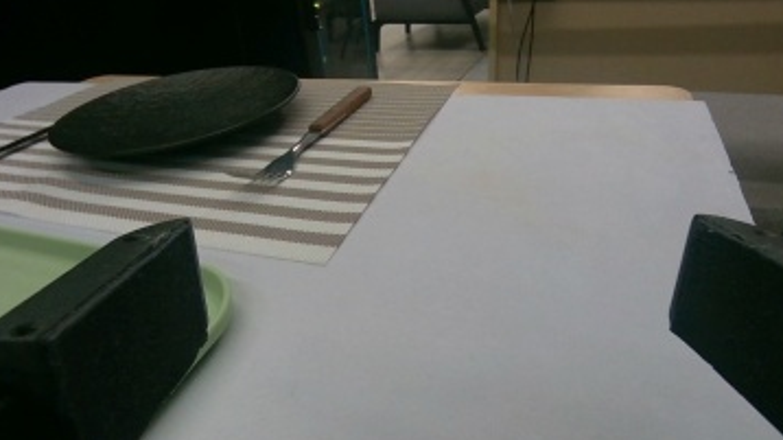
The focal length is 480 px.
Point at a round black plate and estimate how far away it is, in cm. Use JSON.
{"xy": [167, 112], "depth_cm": 44.2}
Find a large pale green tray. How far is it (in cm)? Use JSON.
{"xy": [1, 261], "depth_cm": 26.7}
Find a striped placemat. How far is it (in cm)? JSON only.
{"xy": [287, 222], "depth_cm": 28.2}
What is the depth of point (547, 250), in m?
0.237
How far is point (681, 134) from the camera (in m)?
0.330
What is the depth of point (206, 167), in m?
0.355
